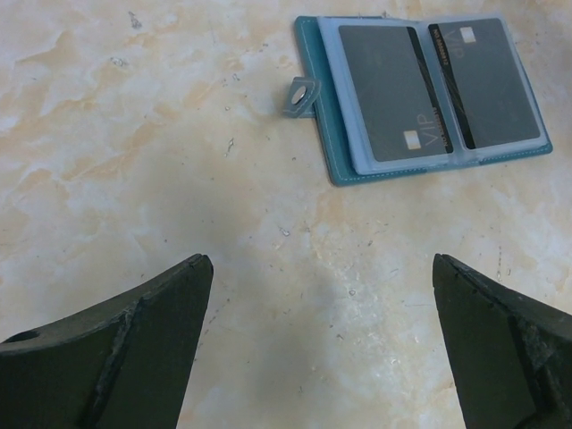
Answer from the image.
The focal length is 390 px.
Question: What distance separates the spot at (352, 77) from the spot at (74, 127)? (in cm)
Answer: Roughly 14 centimetres.

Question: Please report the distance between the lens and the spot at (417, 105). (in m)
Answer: It's roughly 0.22 metres from the lens.

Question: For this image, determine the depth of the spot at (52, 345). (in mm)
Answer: Its depth is about 68 millimetres.

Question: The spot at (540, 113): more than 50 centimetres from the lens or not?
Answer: No.

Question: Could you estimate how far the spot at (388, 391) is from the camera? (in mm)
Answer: It's 189 millimetres away.

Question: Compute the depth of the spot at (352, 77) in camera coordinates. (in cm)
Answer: Maybe 21 centimetres.

